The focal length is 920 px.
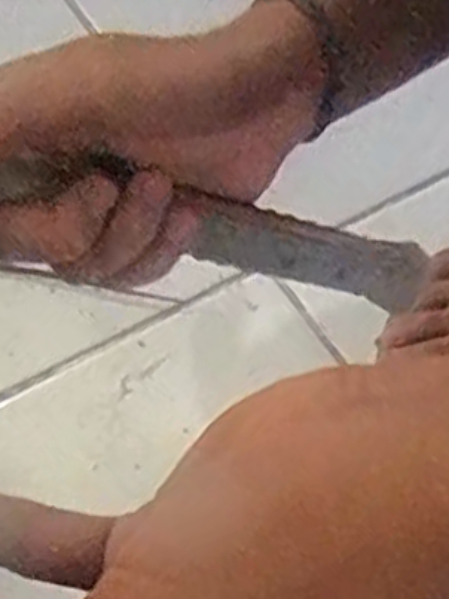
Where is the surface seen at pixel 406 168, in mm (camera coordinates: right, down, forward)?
(117, -83, 613)

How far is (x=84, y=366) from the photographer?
20.04 inches

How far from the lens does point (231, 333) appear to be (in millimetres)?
526

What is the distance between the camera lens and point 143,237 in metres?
0.320

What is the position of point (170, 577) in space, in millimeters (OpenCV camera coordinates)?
(-10, 51, 164)

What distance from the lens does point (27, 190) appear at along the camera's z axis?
0.992ft

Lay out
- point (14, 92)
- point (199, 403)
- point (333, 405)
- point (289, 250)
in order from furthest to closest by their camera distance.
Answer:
point (199, 403), point (289, 250), point (14, 92), point (333, 405)

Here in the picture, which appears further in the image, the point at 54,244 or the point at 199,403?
the point at 199,403

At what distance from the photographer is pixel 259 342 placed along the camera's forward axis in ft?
1.721

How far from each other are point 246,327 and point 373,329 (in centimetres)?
7.2

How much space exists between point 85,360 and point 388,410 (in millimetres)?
346

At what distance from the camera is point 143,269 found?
1.070 feet

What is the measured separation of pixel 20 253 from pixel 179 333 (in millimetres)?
216

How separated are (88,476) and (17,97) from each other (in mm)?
239

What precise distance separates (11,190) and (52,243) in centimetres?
2.3

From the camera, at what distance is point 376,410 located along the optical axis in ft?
0.602

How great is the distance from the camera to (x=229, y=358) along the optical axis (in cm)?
51.8

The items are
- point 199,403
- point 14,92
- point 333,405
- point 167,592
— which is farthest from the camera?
point 199,403

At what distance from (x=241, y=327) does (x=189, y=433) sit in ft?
0.233

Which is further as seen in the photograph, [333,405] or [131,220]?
[131,220]

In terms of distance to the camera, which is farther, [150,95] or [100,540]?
[150,95]

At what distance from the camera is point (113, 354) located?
51.4cm

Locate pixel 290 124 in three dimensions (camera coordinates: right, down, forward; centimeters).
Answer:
(2.4, -6.4, 35.0)
